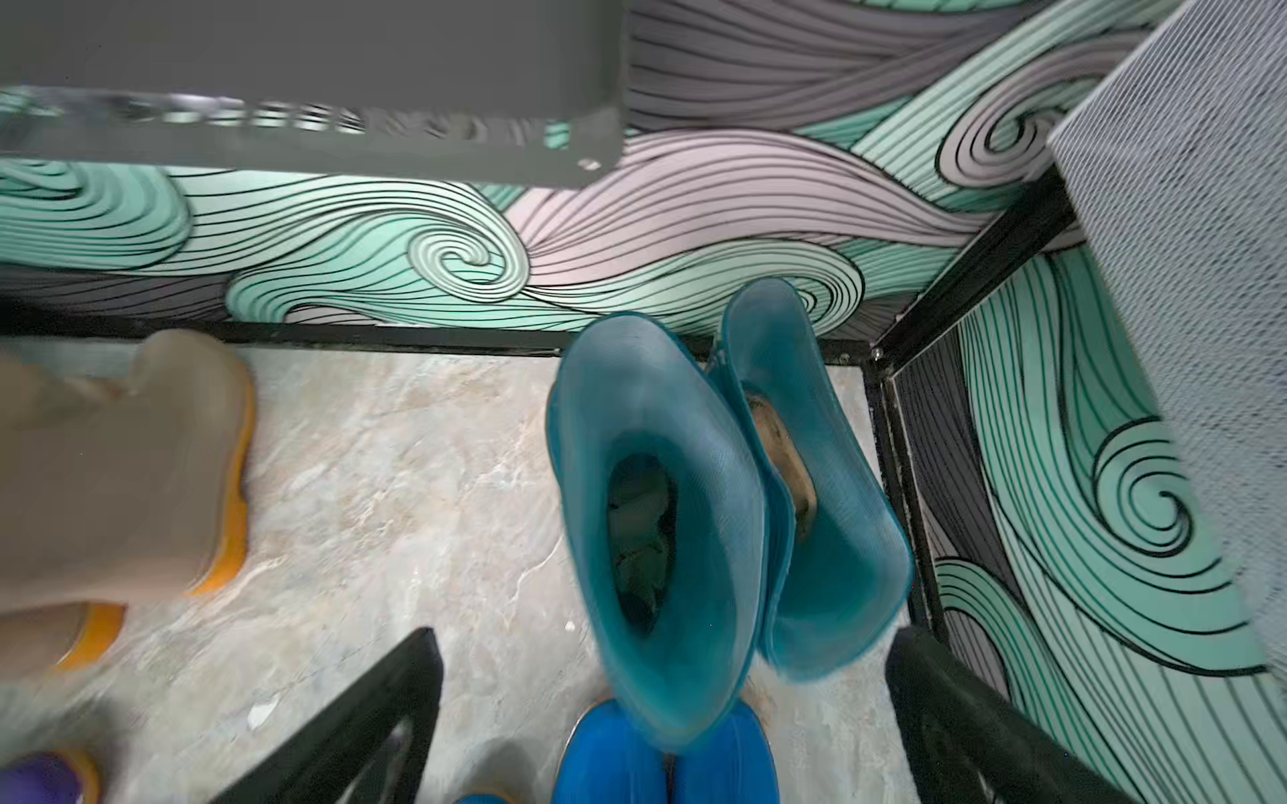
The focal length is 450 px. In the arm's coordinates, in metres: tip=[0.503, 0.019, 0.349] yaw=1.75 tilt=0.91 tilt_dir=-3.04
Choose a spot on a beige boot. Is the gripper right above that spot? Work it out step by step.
Beige boot: pixel (123, 523)
Where the gripper would land: (617, 634)
Offset right in the picture ≈ -0.349 m
Offset up in the picture ≈ 0.063 m
Picture right, in the arm's axes = (cos(yaw), sin(yaw)) = (cos(1.75), sin(1.75)) = (-0.178, 0.984)
Picture up, in the arm's axes = (-sin(yaw), cos(yaw)) = (-0.984, -0.178)
Move = offset right × picture right + offset up × picture up = -0.349 × (-0.178, 0.984) + 0.063 × (-0.984, -0.178) = (0.000, -0.355) m
New position = tip + move = (0.503, 0.019) + (0.000, -0.355) = (0.503, -0.336) m
Length of the move = √(0.000² + (-0.355)²) = 0.355 m
Lined up (within 0.02 m)? 0.355 ≥ 0.02, so no
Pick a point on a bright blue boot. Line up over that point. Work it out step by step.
Bright blue boot: pixel (842, 562)
Where the gripper would land: (617, 634)
Offset right in the picture ≈ 0.084 m
Offset up in the picture ≈ 0.028 m
Picture right, in the arm's axes = (cos(yaw), sin(yaw)) = (cos(1.75), sin(1.75)) = (-0.178, 0.984)
Picture up, in the arm's axes = (-sin(yaw), cos(yaw)) = (-0.984, -0.178)
Move = offset right × picture right + offset up × picture up = 0.084 × (-0.178, 0.984) + 0.028 × (-0.984, -0.178) = (-0.043, 0.078) m
New position = tip + move = (0.503, 0.019) + (-0.043, 0.078) = (0.460, 0.097) m
Length of the move = √((-0.043)² + 0.078²) = 0.089 m
Lined up to begin with (within 0.02 m)? 0.089 ≥ 0.02, so no
